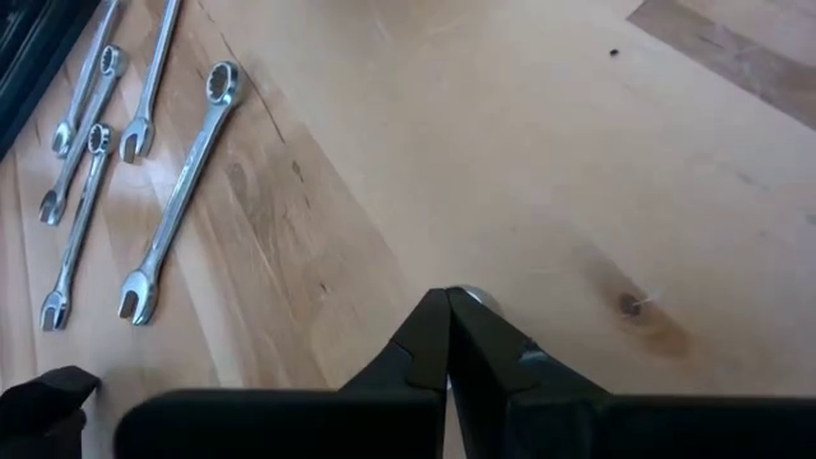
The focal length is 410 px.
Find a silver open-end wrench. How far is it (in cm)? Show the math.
Location: (143, 279)
Endpoints: (131, 316), (235, 63)
Span in the image = √((235 - 131)² + (316 - 63)²) = 274 px
Actual span ≈ 12.9 cm
Distance from the camera = focal length × actual span / span in the image = 410 × 12.9 / 274 = 19.3 cm
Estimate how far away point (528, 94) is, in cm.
11.7
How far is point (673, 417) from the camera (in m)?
0.035
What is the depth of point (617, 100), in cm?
10.4
